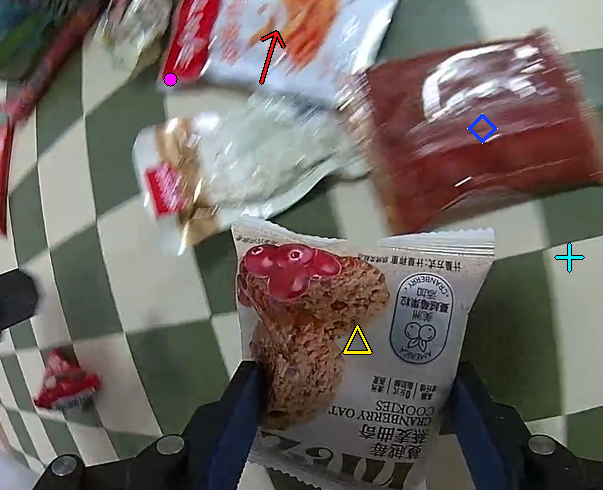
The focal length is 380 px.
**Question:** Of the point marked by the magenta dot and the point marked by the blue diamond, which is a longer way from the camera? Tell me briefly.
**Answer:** Farther: the point marked by the magenta dot

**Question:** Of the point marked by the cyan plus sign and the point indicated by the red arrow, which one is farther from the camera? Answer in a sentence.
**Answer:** I think the point indicated by the red arrow.

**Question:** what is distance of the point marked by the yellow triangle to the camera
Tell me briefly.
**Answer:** Somewhere near 0.109 meters.

